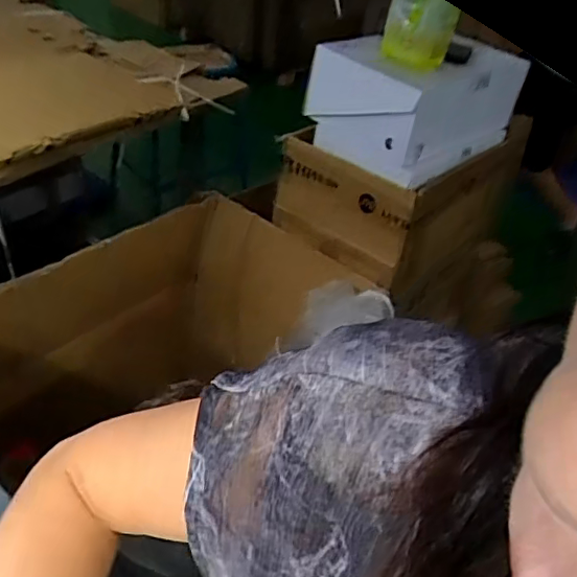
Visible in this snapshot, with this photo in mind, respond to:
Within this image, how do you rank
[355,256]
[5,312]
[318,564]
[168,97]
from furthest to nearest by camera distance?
[168,97] > [355,256] > [5,312] > [318,564]

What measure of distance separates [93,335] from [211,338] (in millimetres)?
324

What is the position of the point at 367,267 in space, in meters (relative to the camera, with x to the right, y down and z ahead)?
(0.148, -0.040, 1.112)

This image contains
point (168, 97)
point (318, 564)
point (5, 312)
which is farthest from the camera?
point (168, 97)

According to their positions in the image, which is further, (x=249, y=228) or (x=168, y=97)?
(x=168, y=97)

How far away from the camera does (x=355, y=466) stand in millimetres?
220

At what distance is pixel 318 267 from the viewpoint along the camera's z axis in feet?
4.84

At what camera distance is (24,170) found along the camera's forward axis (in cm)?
99.2

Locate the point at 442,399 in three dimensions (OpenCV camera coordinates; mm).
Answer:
(53, 39, 206)

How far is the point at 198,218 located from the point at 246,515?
102.3 cm

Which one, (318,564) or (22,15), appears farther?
(22,15)

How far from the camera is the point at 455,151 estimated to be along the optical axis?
1057mm

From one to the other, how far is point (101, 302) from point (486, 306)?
36.63 inches

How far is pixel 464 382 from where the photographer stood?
20.7cm

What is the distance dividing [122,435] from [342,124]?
0.80 meters

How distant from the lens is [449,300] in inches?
56.66

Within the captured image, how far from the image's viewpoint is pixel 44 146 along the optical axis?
3.187 ft

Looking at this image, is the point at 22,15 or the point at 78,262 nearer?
the point at 78,262

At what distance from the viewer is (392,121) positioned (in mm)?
954

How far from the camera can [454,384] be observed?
20.6 cm

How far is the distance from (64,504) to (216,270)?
1.07m

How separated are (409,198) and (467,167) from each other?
0.18 meters

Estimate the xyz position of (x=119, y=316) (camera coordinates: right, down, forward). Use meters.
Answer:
(-0.371, 0.061, 1.306)
